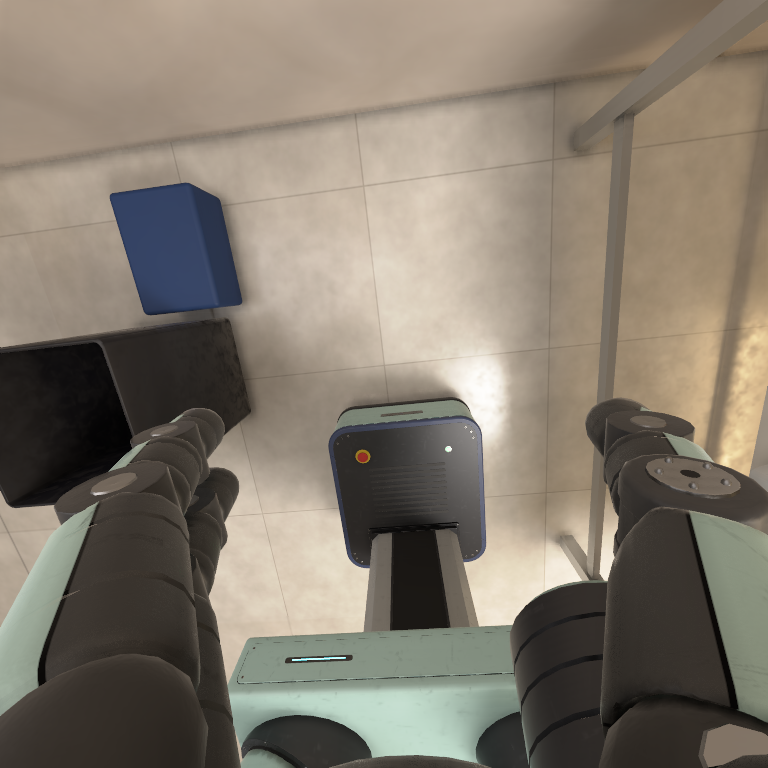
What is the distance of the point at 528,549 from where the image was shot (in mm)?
1442

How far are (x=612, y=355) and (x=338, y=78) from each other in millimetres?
1063

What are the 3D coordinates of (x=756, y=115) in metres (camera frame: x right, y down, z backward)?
(1.108, -0.798, -0.991)

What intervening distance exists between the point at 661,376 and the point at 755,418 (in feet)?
1.339

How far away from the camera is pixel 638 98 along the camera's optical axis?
29.71 inches

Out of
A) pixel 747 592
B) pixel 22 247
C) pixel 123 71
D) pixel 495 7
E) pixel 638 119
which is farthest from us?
pixel 22 247

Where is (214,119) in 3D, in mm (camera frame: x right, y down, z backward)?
(-494, -771, -971)

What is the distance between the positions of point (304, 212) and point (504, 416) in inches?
40.20

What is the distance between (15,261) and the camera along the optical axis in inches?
46.82

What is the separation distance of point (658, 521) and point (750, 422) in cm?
177.2

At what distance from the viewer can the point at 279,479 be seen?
4.572 feet

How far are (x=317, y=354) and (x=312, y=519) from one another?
0.727 m

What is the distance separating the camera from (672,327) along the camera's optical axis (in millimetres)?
1166

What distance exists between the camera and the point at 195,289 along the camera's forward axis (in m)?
1.016

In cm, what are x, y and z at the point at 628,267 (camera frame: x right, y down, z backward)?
(82.1, -39.1, -111.9)

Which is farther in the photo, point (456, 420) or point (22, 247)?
point (22, 247)

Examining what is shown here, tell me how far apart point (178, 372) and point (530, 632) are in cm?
98.4

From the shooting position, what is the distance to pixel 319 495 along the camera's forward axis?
4.618ft

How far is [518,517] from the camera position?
1400mm

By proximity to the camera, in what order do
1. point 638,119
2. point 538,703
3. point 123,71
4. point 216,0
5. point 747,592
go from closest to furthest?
point 747,592 < point 538,703 < point 216,0 < point 123,71 < point 638,119

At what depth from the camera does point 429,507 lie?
1101 millimetres

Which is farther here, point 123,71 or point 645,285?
point 645,285

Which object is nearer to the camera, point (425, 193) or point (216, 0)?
point (216, 0)
